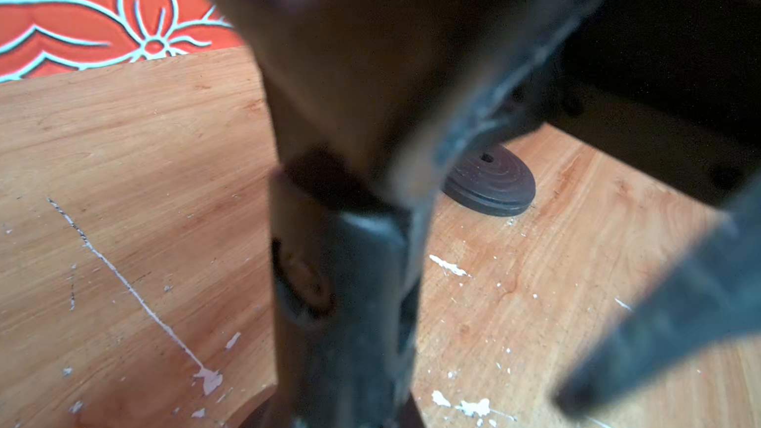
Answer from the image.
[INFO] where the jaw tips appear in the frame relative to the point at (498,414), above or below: Above
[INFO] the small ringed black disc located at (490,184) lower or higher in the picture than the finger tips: Higher
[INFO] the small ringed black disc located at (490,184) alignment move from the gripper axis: Right by 14.1cm / down by 6.7cm
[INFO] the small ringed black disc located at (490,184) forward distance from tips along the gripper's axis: 21.2cm
